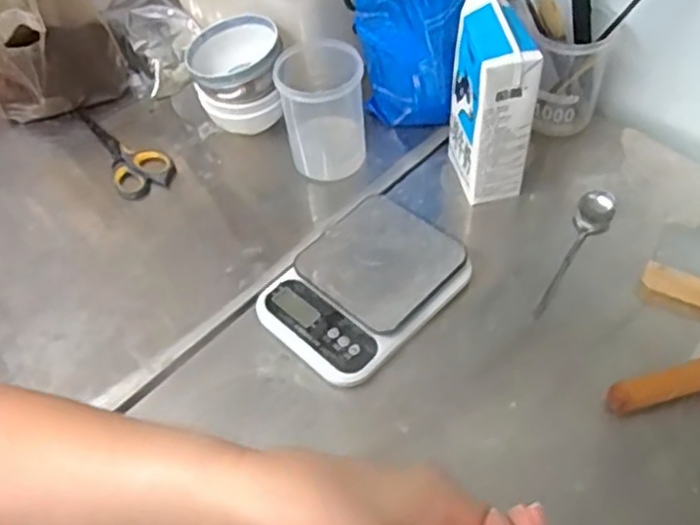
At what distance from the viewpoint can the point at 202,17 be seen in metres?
1.034

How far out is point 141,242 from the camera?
2.696 feet

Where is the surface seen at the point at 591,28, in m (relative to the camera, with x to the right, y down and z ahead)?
(0.273, -0.265, 0.806)

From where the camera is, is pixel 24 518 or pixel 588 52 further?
pixel 588 52

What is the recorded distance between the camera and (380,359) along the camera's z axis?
68.8cm

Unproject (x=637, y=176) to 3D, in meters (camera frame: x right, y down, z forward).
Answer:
(0.331, -0.100, 0.822)

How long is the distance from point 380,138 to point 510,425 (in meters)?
0.403

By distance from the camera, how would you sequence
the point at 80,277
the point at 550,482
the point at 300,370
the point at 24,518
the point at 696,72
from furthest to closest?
the point at 696,72, the point at 80,277, the point at 300,370, the point at 550,482, the point at 24,518

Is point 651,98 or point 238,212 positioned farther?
point 651,98

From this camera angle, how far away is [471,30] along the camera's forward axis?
70.2cm

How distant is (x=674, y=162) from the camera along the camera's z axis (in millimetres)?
834

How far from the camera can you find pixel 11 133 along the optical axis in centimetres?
95.3

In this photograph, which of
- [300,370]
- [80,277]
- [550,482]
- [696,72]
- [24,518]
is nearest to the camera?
[24,518]

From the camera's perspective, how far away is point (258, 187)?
0.854 meters

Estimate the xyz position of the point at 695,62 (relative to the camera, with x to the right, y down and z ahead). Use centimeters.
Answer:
(46.0, -26.5, 94.6)

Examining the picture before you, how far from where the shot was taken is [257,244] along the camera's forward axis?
0.800m

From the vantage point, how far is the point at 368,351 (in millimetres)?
688

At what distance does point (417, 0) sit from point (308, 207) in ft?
0.825

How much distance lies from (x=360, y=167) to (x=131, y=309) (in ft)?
1.015

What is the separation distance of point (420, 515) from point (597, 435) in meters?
0.408

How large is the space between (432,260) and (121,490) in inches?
18.73

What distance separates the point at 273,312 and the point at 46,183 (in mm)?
368

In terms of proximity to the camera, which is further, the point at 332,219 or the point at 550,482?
the point at 332,219
